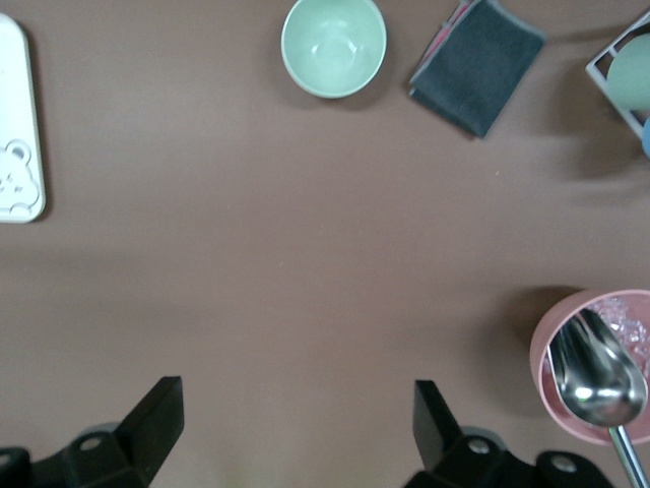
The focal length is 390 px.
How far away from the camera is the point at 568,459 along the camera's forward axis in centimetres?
9.6

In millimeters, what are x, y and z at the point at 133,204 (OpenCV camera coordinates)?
(-269, -57, 543)

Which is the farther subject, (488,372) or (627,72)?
(488,372)

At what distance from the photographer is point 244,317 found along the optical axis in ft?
1.847

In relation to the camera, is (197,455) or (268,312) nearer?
(268,312)

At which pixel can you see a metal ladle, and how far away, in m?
(599,372), 0.486 m

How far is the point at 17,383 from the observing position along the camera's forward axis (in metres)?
0.602

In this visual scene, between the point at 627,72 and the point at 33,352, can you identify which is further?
the point at 33,352

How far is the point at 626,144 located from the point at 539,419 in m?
0.393

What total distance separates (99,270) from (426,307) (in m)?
0.469

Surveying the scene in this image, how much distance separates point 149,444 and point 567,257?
0.553 metres

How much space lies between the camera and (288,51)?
18.25 inches

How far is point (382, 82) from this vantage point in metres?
0.498

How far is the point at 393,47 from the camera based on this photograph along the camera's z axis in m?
0.490

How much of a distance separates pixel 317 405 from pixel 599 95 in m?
0.561

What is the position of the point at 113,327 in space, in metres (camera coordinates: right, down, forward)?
(-0.317, 0.122, 0.577)

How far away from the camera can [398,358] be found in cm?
56.1

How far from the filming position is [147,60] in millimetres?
509
